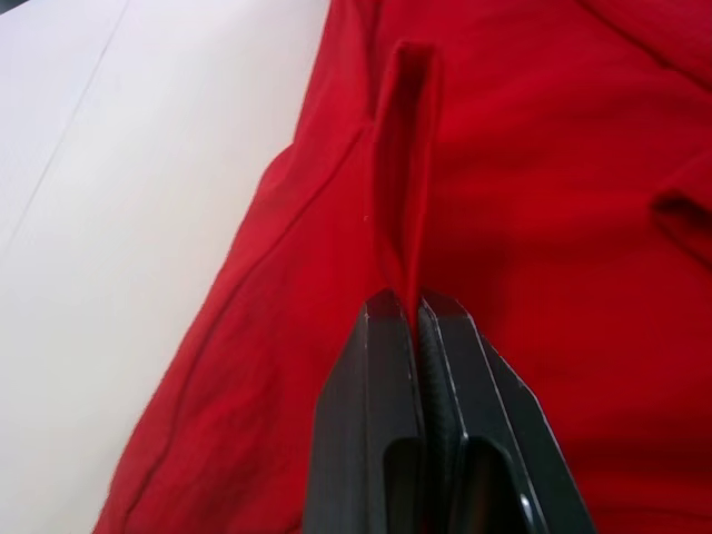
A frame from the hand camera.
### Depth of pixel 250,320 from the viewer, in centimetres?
Pixel 250,320 sits about 11.2 centimetres away.

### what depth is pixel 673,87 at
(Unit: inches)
That's 5.2 inches.

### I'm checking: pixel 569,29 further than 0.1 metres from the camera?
Yes

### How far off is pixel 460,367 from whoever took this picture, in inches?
About 2.6 inches.

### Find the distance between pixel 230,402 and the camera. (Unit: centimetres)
I'd say 9.7 centimetres.

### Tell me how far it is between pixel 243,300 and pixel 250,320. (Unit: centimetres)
The distance is about 0.7 centimetres.

